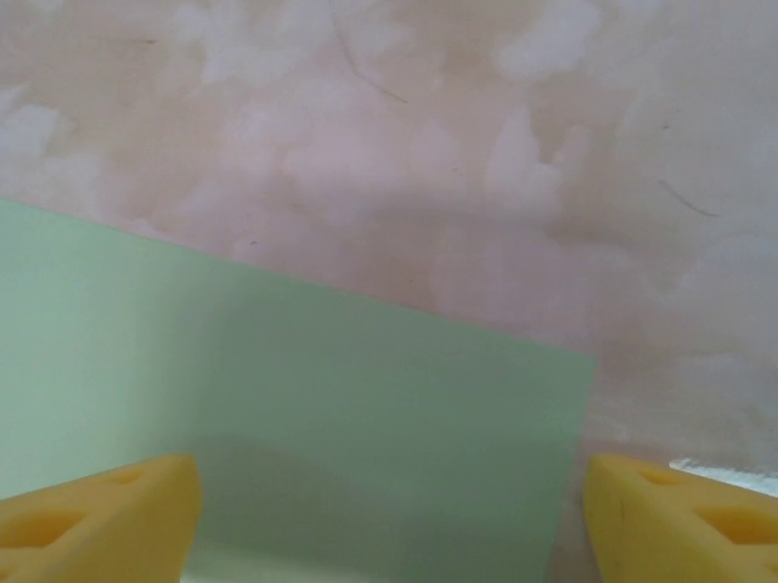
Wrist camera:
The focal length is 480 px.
the green sheet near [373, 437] distance (gripper tips):
0.01 m.
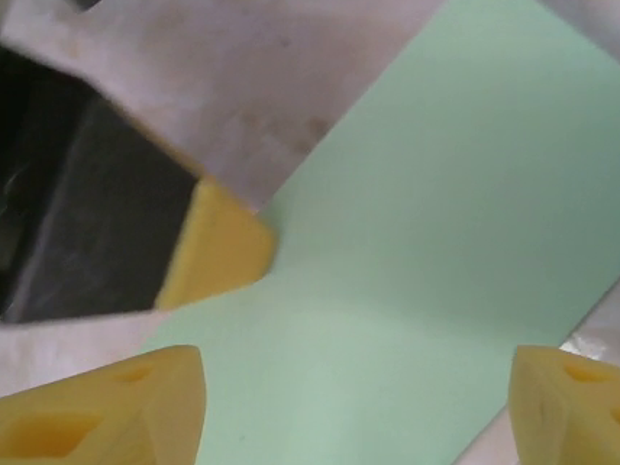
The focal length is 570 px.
the green sheet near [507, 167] distance (gripper tips):
0.11 m.
